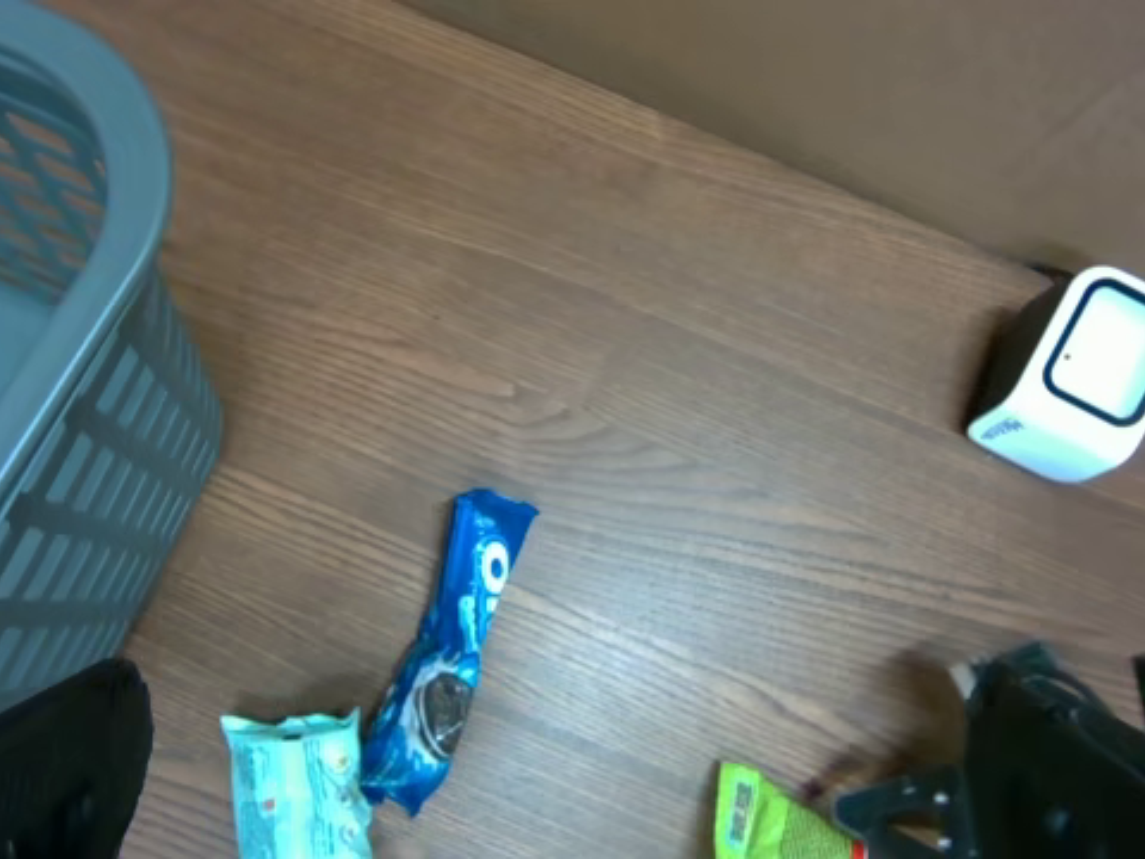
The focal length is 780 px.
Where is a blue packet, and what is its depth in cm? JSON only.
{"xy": [418, 724], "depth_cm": 43.4}
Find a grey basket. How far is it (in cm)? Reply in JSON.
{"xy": [1, 409], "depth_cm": 21.9}
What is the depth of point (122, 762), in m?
0.089
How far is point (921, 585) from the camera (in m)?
0.525
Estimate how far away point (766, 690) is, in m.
0.494
